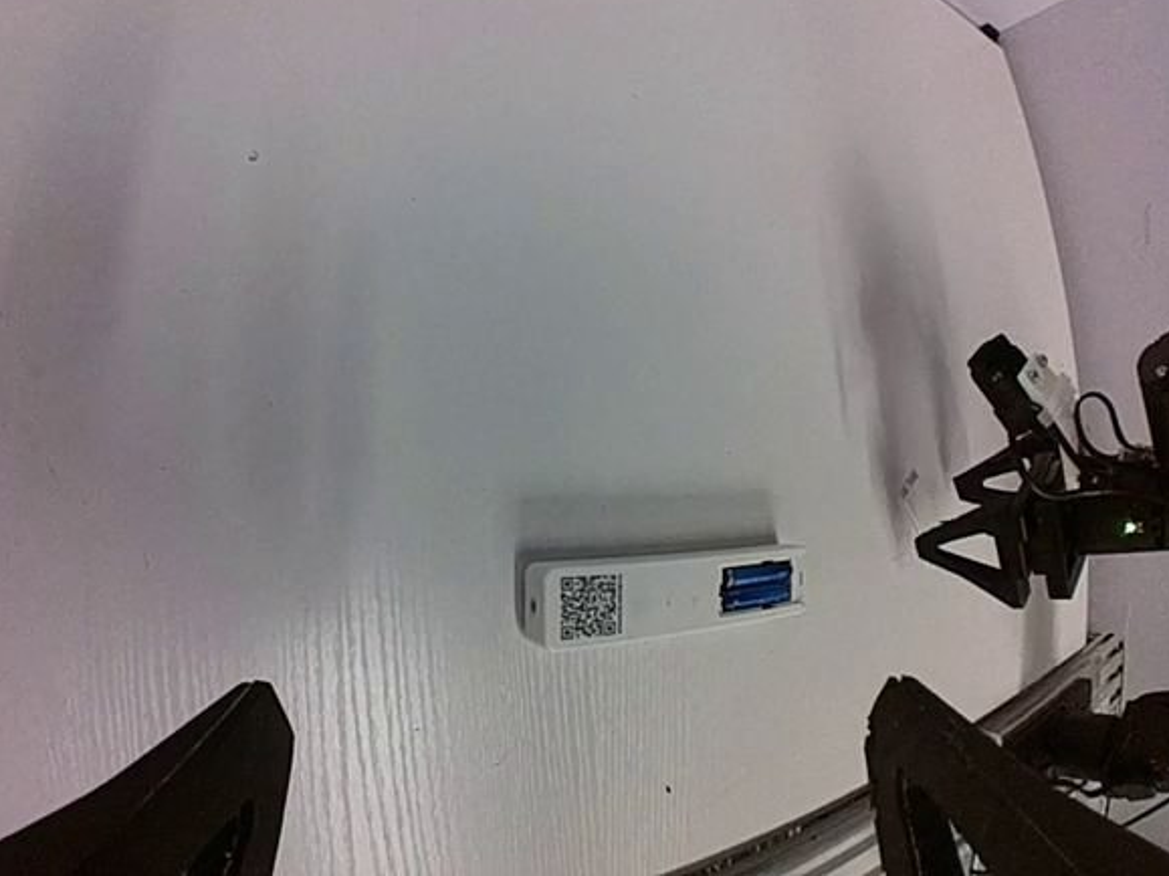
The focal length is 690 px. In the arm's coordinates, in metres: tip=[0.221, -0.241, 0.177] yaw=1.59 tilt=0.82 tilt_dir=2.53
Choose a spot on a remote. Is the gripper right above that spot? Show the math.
Remote: pixel (661, 598)
Where the gripper would land: (326, 596)
Offset right in the image ≈ 0.137 m
Offset up in the image ≈ -0.004 m
Image right, in the arm's axes = (cos(yaw), sin(yaw)) = (cos(1.59), sin(1.59)) = (-0.019, 1.000)
Image up, in the arm's axes = (-sin(yaw), cos(yaw)) = (-1.000, -0.019)
Move = offset right × image right + offset up × image up = 0.137 × (-0.019, 1.000) + (-0.004) × (-1.000, -0.019) = (0.001, 0.137) m
Goal = tip + move = (0.221, -0.241) + (0.001, 0.137) = (0.222, -0.104) m
Distance to move = √(0.001² + 0.137²) = 0.137 m
Lined up (within 0.02 m)? 0.137 ≥ 0.02, so no
